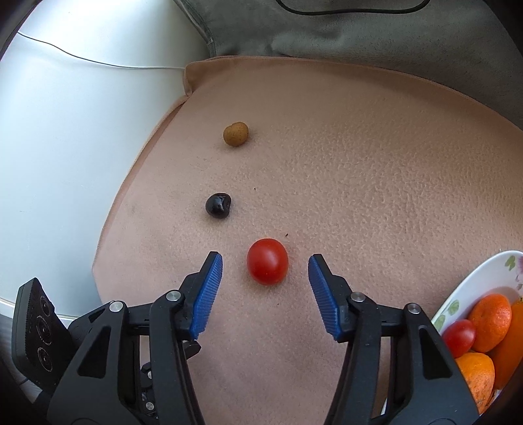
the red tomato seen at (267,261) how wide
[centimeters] 3.0 cm
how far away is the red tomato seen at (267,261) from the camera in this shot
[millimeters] 133 mm
